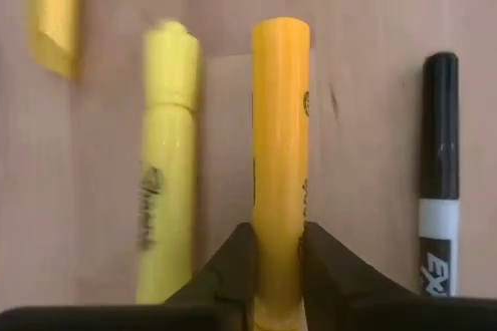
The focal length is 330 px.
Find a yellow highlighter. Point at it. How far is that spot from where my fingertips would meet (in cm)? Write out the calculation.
Where the fingertips would meet: pixel (273, 237), depth ≈ 10.9 cm
Yellow highlighter: pixel (281, 34), depth ≈ 9.0 cm
Forward = object depth - fingertip depth = 9.0 - 10.9 = -1.9 cm
Right of the fingertips ≈ 0.0 cm
Down from the fingertips ≈ -6.0 cm
Distance = sqrt(forward^2 + right^2 + down^2) = sqrt((-1.9)^2 + 0.0^2 + (-6.0)^2) = 6.3 cm
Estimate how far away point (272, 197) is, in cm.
9.2
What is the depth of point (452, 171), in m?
0.102
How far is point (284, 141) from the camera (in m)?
0.091
